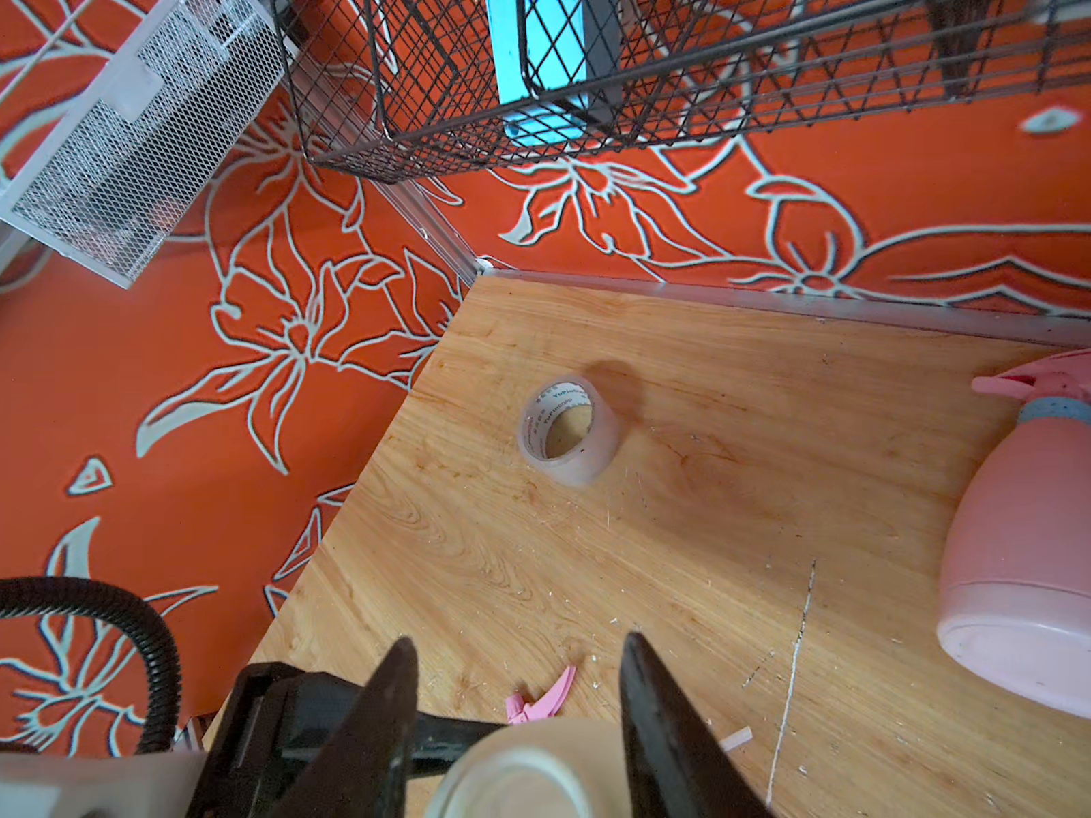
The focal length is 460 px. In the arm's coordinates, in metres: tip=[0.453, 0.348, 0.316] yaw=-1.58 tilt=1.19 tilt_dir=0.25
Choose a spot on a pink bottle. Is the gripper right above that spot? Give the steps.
Pink bottle: pixel (1064, 577)
Spot straight below the gripper: (769, 736)
Offset right in the picture ≈ 0.145 m
Offset up in the picture ≈ 0.045 m
Picture right, in the arm's axes = (cos(yaw), sin(yaw)) = (cos(-1.58), sin(-1.58)) = (-0.009, -1.000)
Picture up, in the arm's axes = (-sin(yaw), cos(yaw)) = (1.000, -0.009)
Move = offset right × picture right + offset up × picture up = 0.145 × (-0.009, -1.000) + 0.045 × (1.000, -0.009) = (0.044, -0.145) m
Goal = tip + move = (0.453, 0.348) + (0.044, -0.145) = (0.497, 0.203) m
Length of the move = √(0.044² + (-0.145)²) = 0.152 m
Lined up (within 0.02 m)? 0.152 ≥ 0.02, so no
